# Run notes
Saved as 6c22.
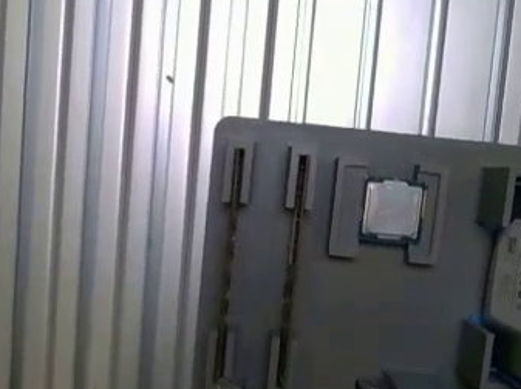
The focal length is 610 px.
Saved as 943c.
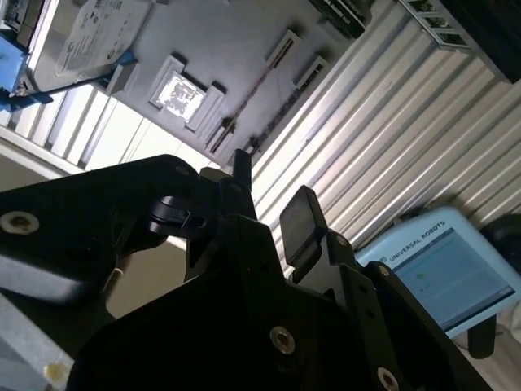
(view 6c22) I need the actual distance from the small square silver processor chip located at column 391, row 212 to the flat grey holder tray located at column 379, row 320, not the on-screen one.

Roughly 6.7 centimeters.

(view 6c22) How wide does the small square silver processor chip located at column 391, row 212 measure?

Roughly 3.3 centimeters.

